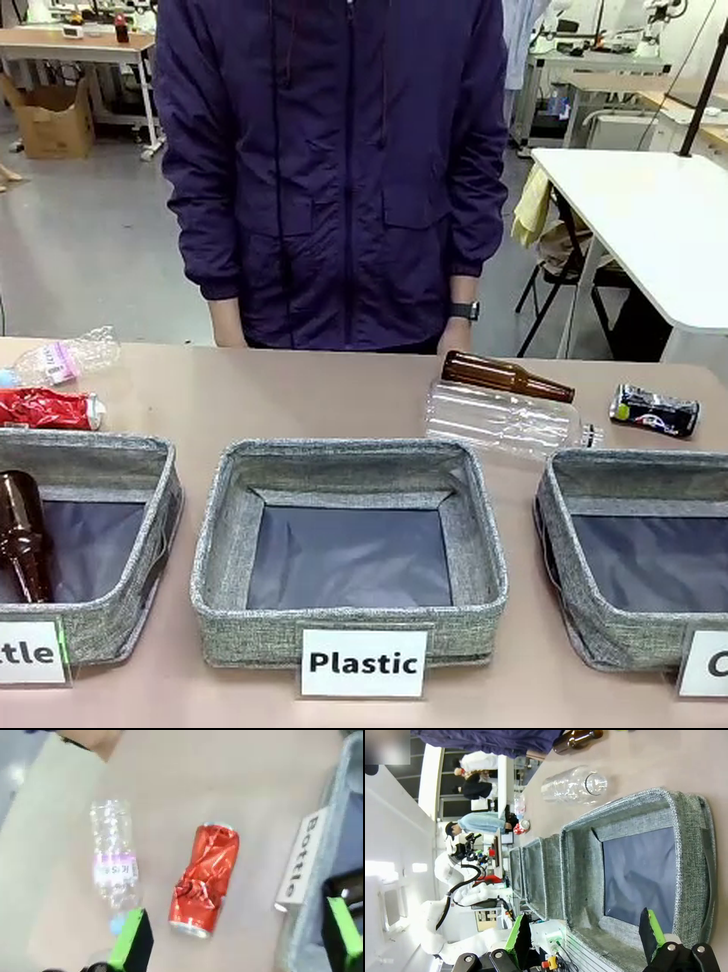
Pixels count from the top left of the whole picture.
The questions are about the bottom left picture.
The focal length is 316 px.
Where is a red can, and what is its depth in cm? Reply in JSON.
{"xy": [204, 879], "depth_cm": 34.4}
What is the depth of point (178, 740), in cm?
46.5
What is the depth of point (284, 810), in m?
0.40
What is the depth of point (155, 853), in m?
0.41
